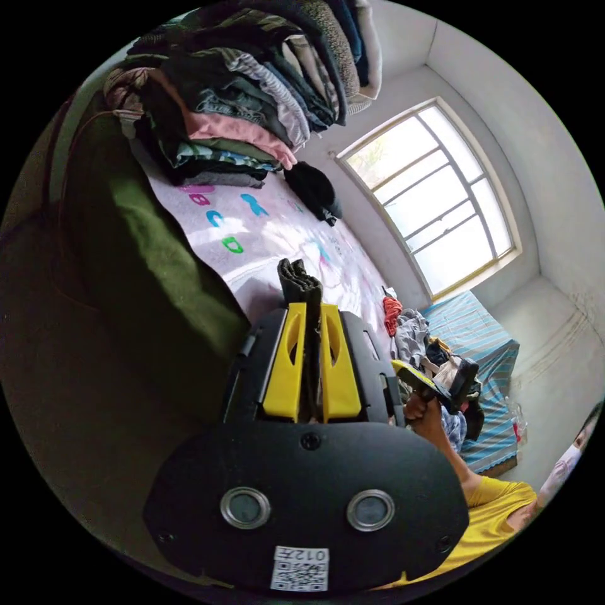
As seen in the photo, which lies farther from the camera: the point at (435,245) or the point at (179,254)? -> The point at (435,245).
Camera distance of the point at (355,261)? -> 1.31m.
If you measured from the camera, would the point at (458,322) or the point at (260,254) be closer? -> The point at (260,254).
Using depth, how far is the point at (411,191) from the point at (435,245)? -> 0.84m.
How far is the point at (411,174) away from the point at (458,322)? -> 2.02m.
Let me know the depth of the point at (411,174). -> 1.74m.
